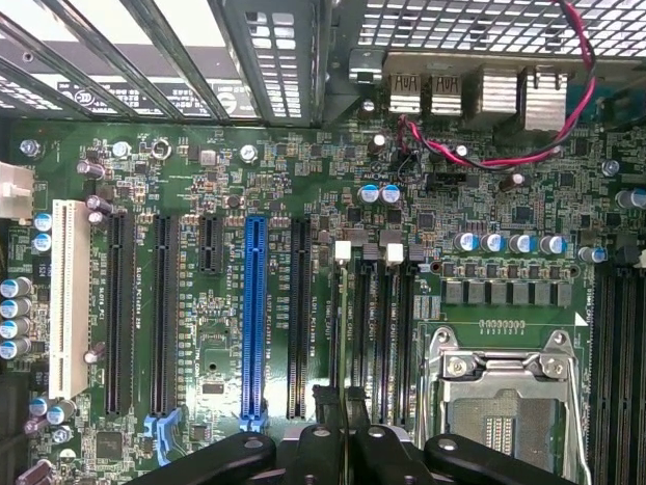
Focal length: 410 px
At what distance from the camera does the point at (176, 368) appear? Reply in plain English.
From the lens, the point at (176, 368) is about 18.7 centimetres away.
At what distance from the camera does the point at (491, 124) appear? Reply in plain English.
From the lens, the point at (491, 124) is about 18.0 centimetres away.
At what distance from the camera does the green motherboard at (197, 161) appear? Reply in plain English.
From the lens, the green motherboard at (197, 161) is about 18.8 centimetres away.
At what distance from the camera does the steel-framed processor socket at (503, 400) appear? Reply in plain English.
From the lens, the steel-framed processor socket at (503, 400) is about 18.9 centimetres away.
At what distance from the camera does the point at (425, 265) appear? Reply in plain English.
From the lens, the point at (425, 265) is about 19.1 centimetres away.
At what distance from the camera does the point at (61, 367) appear? Reply in plain English.
From the lens, the point at (61, 367) is about 17.4 centimetres away.
Depth estimate for the point at (107, 348), please. Reply in plain English.
The point at (107, 348) has a depth from the camera of 18.2 centimetres.
Tell me the distance from the viewpoint to the point at (616, 174). Reply in plain English.
Looking through the camera, the point at (616, 174) is about 19.5 centimetres away.
